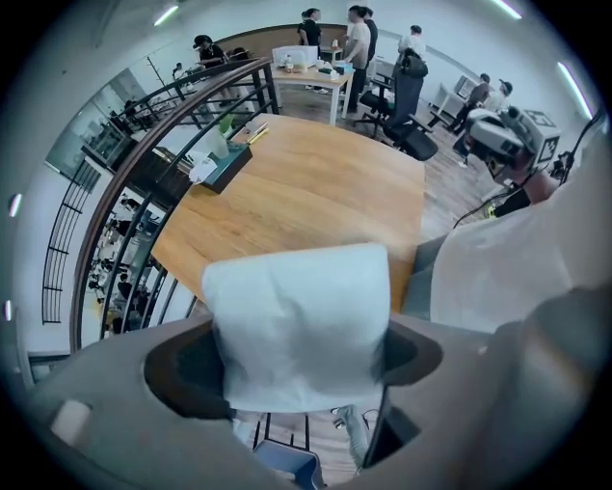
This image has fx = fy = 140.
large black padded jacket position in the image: not in the image
the soft white packet z-depth: 2.4 inches
the spot at <411, 214> ↔ the spot at <301, 249> distance: 18.7 inches
